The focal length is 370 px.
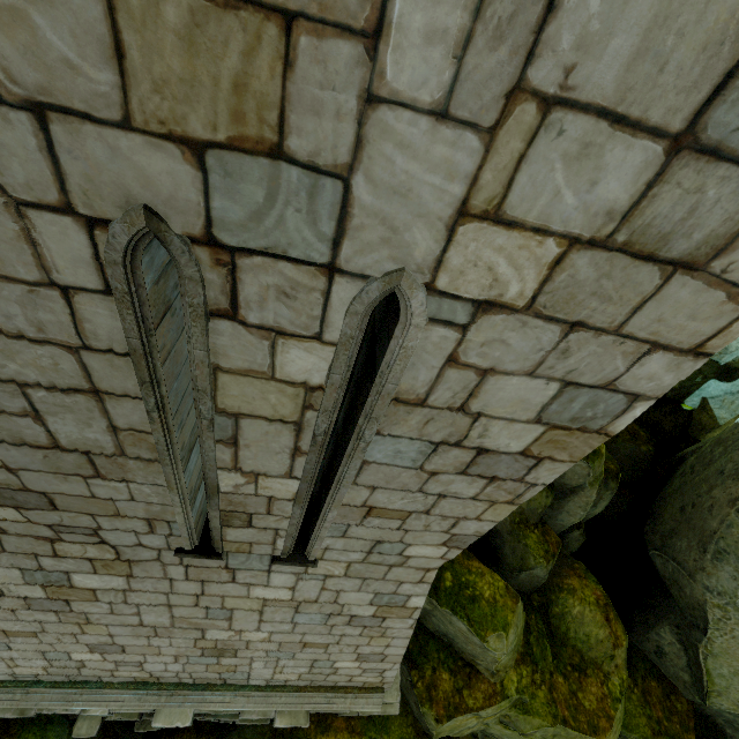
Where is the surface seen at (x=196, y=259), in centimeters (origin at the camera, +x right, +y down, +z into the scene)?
(-67, -43, 144)

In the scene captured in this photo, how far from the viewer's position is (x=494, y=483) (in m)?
2.77

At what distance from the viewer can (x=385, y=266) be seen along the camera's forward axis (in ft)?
4.79

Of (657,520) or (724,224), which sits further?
(657,520)

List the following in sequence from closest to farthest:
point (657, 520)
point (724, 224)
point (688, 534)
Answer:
1. point (724, 224)
2. point (688, 534)
3. point (657, 520)

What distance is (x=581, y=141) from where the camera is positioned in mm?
1147

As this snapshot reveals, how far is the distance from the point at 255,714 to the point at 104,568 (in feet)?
15.5

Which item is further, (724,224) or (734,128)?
(724,224)

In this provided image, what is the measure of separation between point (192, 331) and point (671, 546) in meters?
11.9

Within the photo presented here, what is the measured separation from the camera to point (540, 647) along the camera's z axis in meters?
8.34

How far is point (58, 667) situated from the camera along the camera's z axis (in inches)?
223

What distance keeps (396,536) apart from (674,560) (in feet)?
30.1

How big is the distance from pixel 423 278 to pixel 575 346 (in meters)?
0.86

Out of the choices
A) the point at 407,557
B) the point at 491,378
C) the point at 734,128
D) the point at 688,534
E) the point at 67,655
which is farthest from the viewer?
the point at 688,534

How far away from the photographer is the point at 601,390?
2.03 meters

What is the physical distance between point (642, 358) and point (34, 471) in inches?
154

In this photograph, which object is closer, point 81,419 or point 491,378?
point 491,378

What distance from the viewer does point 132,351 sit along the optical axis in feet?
5.81

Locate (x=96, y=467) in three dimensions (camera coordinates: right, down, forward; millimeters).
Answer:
(-1928, 689, 2609)

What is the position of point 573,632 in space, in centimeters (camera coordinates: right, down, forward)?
(490, 632, 889)

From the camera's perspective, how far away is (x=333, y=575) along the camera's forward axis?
14.0 feet

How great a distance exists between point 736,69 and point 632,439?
45.1ft

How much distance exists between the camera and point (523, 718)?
7656 mm
